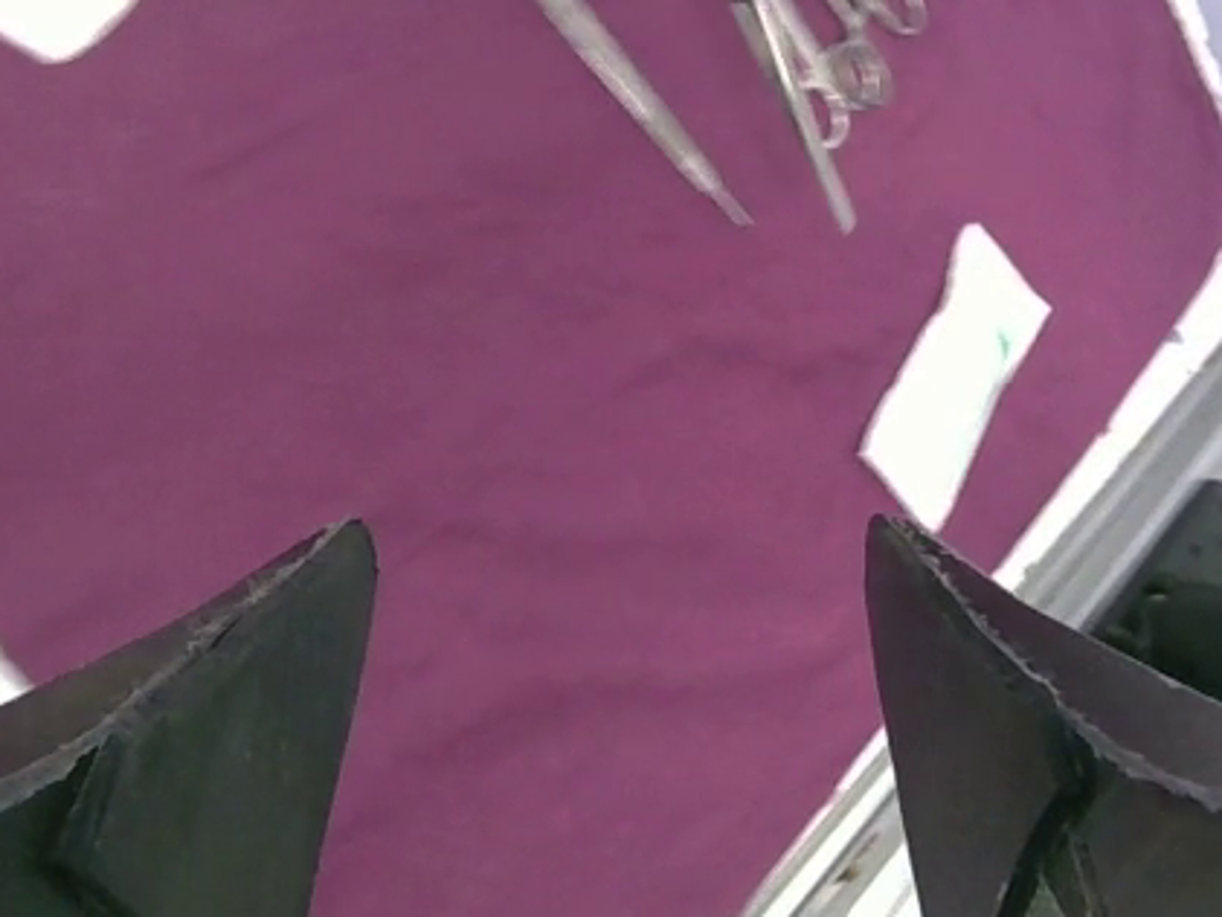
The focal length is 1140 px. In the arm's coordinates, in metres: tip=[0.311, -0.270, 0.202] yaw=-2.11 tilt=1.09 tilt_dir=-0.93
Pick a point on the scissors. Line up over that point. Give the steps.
Scissors: pixel (907, 10)
Going straight down, the gripper lands at: (226, 504)
Gap right in the image ≈ 0.270 m
Gap up in the image ≈ 0.206 m
Image right, in the arm's axes = (cos(yaw), sin(yaw)) = (cos(-2.11), sin(-2.11)) = (-0.513, -0.858)
Image up, in the arm's axes = (-sin(yaw), cos(yaw)) = (0.858, -0.513)
Move = gap right × image right + gap up × image up = 0.270 × (-0.513, -0.858) + 0.206 × (0.858, -0.513) = (0.038, -0.337) m
Goal = tip + move = (0.311, -0.270) + (0.038, -0.337) = (0.349, -0.607) m
Length of the move = √(0.038² + (-0.337)²) = 0.339 m
Lined up already (within 0.02 m)? 0.339 ≥ 0.02, so no
